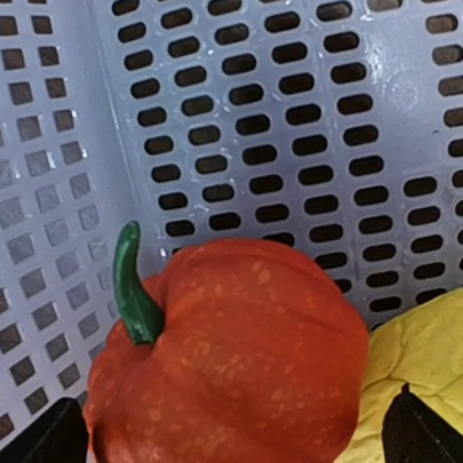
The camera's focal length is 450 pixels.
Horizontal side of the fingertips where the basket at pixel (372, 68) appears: right
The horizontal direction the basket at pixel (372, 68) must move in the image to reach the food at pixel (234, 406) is left.
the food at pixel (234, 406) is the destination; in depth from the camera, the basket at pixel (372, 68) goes closer
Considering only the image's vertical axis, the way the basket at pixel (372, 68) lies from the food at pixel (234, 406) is up.
